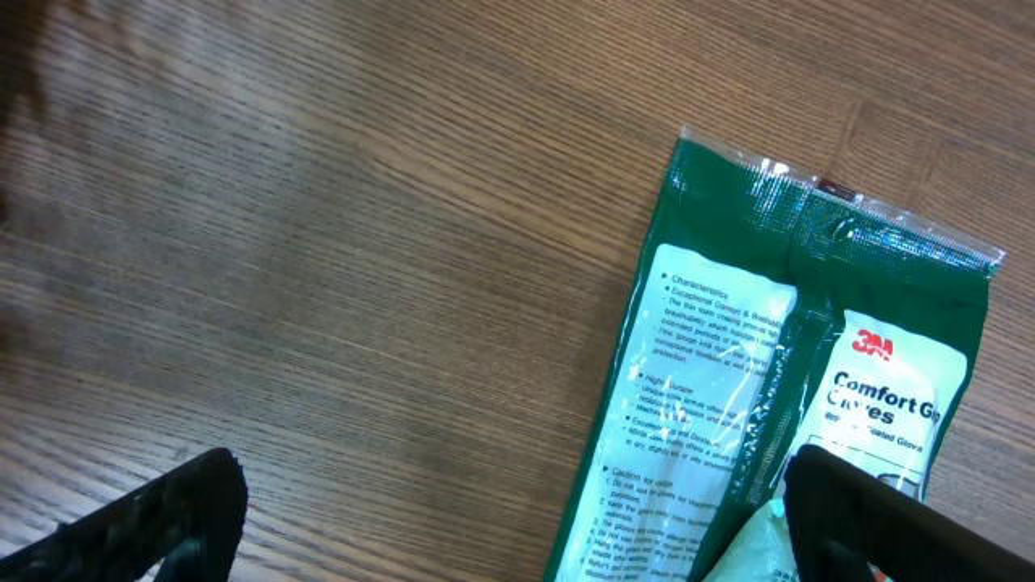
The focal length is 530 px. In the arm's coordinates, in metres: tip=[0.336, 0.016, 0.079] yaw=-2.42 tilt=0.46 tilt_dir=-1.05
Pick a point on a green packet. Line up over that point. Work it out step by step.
Green packet: at (799, 338)
Spot straight below the gripper: (489, 386)
Offset right in the picture ≈ 0.109 m
Offset up in the picture ≈ 0.019 m
Picture right, in the arm's axes = (cos(yaw), sin(yaw)) = (cos(-2.42), sin(-2.42)) = (-0.751, -0.661)
Picture up, in the arm's axes = (-sin(yaw), cos(yaw)) = (0.661, -0.751)
Move = offset right × picture right + offset up × picture up = 0.109 × (-0.751, -0.661) + 0.019 × (0.661, -0.751) = (-0.069, -0.086) m
New position = tip + move = (0.336, 0.016) + (-0.069, -0.086) = (0.267, -0.070) m
Length of the move = √((-0.069)² + (-0.086)²) = 0.110 m
Lined up to begin with (within 0.02 m)? 0.110 ≥ 0.02, so no
